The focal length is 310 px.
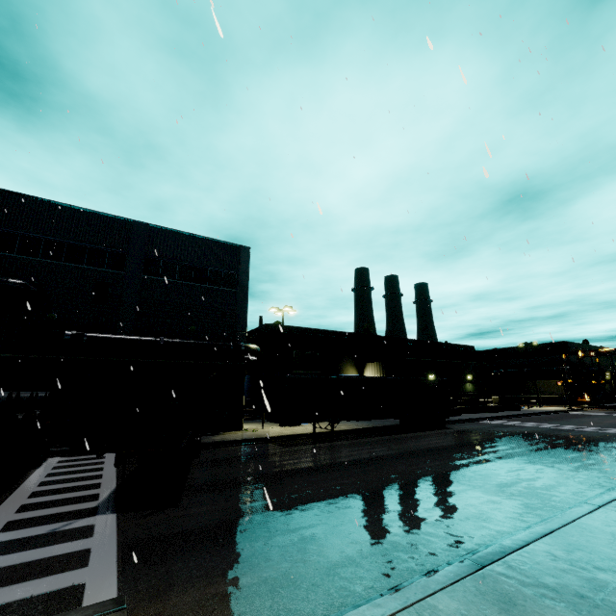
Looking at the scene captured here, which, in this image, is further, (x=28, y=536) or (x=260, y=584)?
(x=28, y=536)

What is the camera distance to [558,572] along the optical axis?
489 cm

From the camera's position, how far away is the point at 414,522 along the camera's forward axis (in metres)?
7.44

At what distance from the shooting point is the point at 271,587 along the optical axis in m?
5.02

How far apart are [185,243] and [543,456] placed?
25.8 metres

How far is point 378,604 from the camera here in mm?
4156

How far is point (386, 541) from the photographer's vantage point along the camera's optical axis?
6.51m

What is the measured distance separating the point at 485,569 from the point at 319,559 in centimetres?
285

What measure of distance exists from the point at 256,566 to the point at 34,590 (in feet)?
11.7

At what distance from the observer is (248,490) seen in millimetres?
9961

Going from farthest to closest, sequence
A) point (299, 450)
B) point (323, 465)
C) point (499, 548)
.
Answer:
point (299, 450) > point (323, 465) > point (499, 548)

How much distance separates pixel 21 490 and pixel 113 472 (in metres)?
2.82

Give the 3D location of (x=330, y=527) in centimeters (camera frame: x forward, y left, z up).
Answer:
(718, -53, -512)

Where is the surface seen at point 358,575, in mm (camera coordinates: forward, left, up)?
(5332, -875, -4624)

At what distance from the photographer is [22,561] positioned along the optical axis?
587cm

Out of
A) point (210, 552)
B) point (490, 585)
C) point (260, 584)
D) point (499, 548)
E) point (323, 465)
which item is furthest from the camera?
point (323, 465)

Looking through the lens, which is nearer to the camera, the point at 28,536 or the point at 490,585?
the point at 490,585

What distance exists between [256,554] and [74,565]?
11.0 ft

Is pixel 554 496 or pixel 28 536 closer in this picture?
pixel 28 536

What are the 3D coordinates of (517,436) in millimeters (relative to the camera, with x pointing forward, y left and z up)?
(20594, -13997, -8591)

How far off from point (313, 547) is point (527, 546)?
13.3ft

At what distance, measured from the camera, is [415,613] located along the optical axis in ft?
13.2

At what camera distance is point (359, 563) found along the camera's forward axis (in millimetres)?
5688
